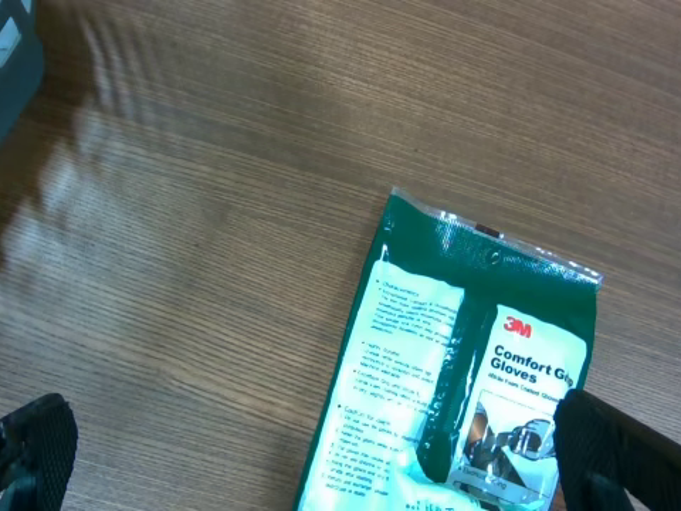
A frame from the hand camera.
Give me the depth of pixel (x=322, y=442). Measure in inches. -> 8.7 inches
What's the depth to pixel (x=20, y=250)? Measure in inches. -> 9.0 inches
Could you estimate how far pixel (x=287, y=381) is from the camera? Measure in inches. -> 9.4 inches
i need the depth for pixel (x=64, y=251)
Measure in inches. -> 9.2 inches
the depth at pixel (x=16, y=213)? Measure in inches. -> 9.2 inches
